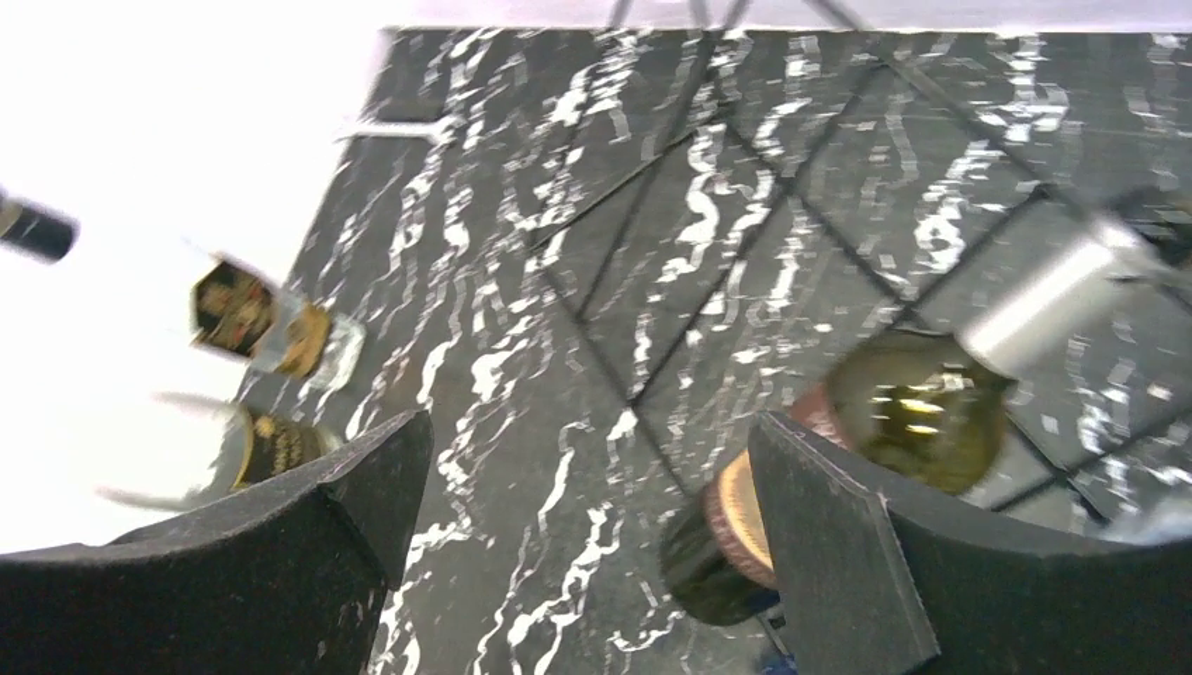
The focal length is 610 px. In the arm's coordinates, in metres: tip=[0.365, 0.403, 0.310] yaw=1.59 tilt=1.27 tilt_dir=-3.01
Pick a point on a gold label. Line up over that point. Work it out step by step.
Gold label: pixel (234, 298)
Where the gripper would land: (712, 506)
Gap right in the picture ≈ -0.313 m
Gap up in the picture ≈ 0.152 m
Picture right, in the arm's axes = (cos(yaw), sin(yaw)) = (cos(1.59), sin(1.59)) = (-0.019, 1.000)
Picture up, in the arm's axes = (-sin(yaw), cos(yaw)) = (-1.000, -0.019)
Move = gap right * picture right + gap up * picture up = -0.313 * (-0.019, 1.000) + 0.152 * (-1.000, -0.019) = (-0.146, -0.316) m
New position = tip + move = (0.365, 0.403) + (-0.146, -0.316) = (0.219, 0.087) m
Length of the move = sqrt((-0.146)^2 + (-0.316)^2) = 0.348 m
Lined up already (within 0.02 m)? 0.348 >= 0.02, so no
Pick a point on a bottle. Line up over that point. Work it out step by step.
Bottle: pixel (904, 404)
Where the gripper would land: (712, 506)
Gap right in the picture ≈ 0.089 m
Gap up in the picture ≈ 0.026 m
Picture right, in the arm's axes = (cos(yaw), sin(yaw)) = (cos(1.59), sin(1.59)) = (-0.019, 1.000)
Picture up, in the arm's axes = (-sin(yaw), cos(yaw)) = (-1.000, -0.019)
Move = gap right * picture right + gap up * picture up = 0.089 * (-0.019, 1.000) + 0.026 * (-1.000, -0.019) = (-0.028, 0.089) m
New position = tip + move = (0.365, 0.403) + (-0.028, 0.089) = (0.337, 0.492) m
Length of the move = sqrt((-0.028)^2 + 0.089^2) = 0.093 m
Lined up already (within 0.02 m)? 0.093 >= 0.02, so no
